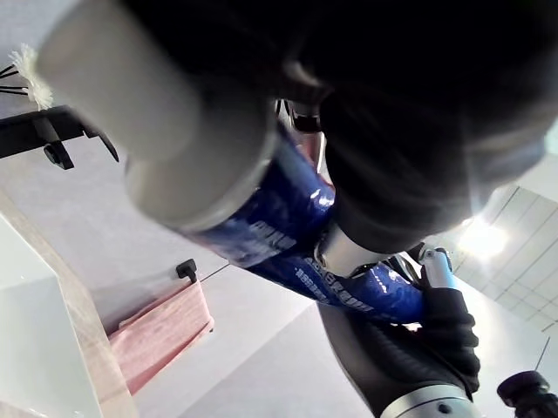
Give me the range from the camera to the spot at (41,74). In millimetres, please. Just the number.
62

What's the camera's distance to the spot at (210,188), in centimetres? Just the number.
7.2

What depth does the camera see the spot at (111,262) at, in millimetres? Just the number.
608

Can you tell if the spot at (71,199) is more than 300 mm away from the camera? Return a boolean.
true

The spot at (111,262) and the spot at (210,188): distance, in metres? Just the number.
0.671

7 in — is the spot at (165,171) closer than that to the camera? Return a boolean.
true

